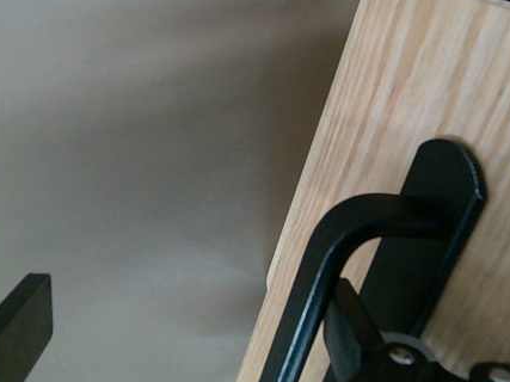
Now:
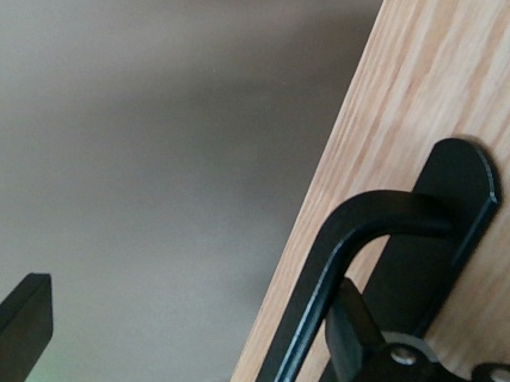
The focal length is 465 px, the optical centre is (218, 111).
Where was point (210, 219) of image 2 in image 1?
[100, 228]
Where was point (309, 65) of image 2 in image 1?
[182, 57]
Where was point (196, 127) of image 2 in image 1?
[68, 129]
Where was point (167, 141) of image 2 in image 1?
[39, 146]
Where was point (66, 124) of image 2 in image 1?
out of view
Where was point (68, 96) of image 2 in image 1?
out of view
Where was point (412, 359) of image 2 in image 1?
on the gripper
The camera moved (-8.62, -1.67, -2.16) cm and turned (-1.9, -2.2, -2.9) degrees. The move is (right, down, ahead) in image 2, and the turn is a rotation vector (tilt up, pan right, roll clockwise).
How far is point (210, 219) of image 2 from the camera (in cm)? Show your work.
Same point in image 1: (100, 228)
Lens distortion: small
With the camera's turn undone = (100, 228) rotated by (1.9, 2.2, 2.9) degrees = (114, 205)
Shift in x = 114 − 210 = -96 px
Pixels from centre = 114 − 218 = -104 px
Depth = (focal length × move right − pixels from centre × move ahead) / shift = (465 × (-8.62) − (-104) × (-2.16)) / (-96) = (-4008.3 − 224.64) / (-96) = -4232.94 / (-96) = 44.1 cm
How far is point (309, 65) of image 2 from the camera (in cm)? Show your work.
Same point in image 1: (182, 57)
Lens distortion: small
With the camera's turn undone = (182, 57) rotated by (1.9, 2.2, 2.9) degrees = (203, 40)
Shift in x = 203 − 309 = -106 px
Pixels from centre = 203 − 218 = -15 px
Depth = (focal length × move right − pixels from centre × move ahead) / shift = (465 × (-8.62) − (-15) × (-2.16)) / (-106) = (-4008.3 − 32.4) / (-106) = -4040.7 / (-106) = 38.1 cm
